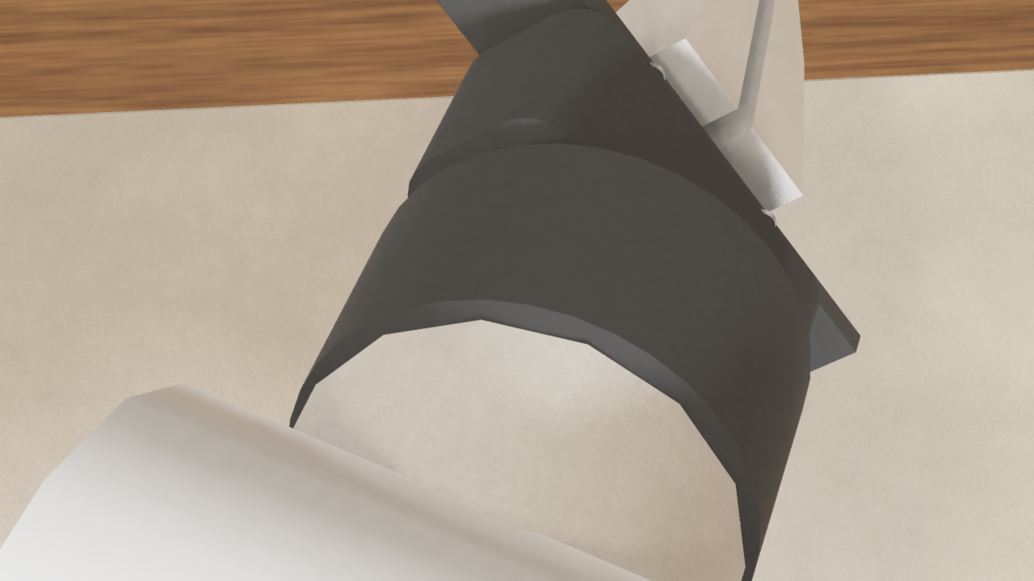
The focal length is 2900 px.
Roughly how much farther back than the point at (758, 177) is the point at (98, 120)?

~8.2 inches.

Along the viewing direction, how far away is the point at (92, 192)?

~27.9 inches.

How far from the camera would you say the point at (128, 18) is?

~71.1 inches.

